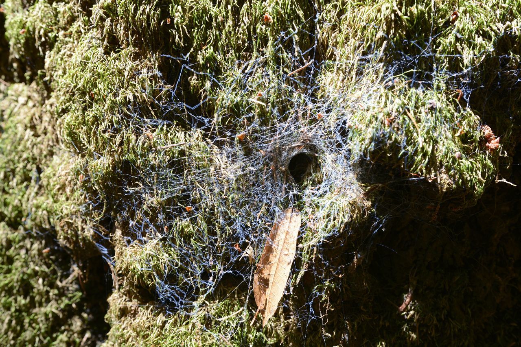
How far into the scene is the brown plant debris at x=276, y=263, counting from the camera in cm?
approx. 26.1 cm
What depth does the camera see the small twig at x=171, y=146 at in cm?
approx. 26.9 cm
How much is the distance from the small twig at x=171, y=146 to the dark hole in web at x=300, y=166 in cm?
approx. 7.2 cm
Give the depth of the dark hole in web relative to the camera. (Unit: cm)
approx. 27.5 cm
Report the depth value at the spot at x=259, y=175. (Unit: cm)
approx. 26.8 cm
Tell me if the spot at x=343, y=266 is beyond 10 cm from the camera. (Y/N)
Y
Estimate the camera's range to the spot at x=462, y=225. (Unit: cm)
approx. 28.5 cm
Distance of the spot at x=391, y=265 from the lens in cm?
approx. 28.5 cm
